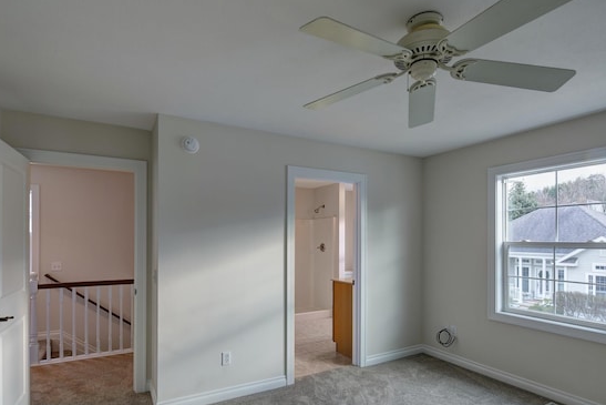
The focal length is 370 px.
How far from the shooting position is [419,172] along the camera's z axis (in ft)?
15.2

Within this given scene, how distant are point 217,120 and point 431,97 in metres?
1.95

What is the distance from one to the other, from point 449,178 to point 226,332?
9.66ft

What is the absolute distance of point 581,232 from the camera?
3156 mm

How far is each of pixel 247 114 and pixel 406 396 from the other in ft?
9.16

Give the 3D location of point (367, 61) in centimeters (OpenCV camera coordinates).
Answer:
(36, -79, 210)

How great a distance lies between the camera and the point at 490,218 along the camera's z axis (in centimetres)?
381

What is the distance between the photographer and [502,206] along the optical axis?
12.4 feet

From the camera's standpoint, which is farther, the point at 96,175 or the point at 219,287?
the point at 96,175

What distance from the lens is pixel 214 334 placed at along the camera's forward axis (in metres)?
3.20

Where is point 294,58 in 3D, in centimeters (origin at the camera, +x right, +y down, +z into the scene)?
(-5, -80, 207)

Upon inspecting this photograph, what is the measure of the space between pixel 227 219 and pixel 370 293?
187 cm

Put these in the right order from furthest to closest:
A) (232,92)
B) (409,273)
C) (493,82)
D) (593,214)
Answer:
(409,273) → (593,214) → (232,92) → (493,82)

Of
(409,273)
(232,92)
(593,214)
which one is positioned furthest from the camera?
(409,273)

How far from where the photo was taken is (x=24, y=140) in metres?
3.03

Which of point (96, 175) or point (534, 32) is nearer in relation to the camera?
point (534, 32)

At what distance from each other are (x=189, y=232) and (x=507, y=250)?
122 inches

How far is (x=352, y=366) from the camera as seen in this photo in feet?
13.1

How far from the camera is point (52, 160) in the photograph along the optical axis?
10.2ft

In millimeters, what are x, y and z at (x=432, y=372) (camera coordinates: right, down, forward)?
(1345, 1760, 3818)

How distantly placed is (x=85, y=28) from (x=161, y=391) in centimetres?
262

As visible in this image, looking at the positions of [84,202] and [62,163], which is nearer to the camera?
[62,163]

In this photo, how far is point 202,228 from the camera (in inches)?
126
